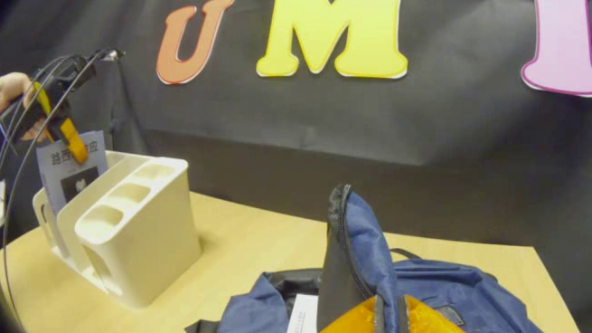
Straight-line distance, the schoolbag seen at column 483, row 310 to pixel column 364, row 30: 58.3 centimetres.
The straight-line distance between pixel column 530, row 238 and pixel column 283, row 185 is 56.1 centimetres.
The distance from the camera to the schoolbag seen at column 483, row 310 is 28.1 centimetres.
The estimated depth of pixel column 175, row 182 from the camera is 43.9 centimetres.
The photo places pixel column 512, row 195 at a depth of 44.1 centimetres.
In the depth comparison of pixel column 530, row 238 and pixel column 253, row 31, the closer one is pixel column 530, row 238.
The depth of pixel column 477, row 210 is 48.8 centimetres.
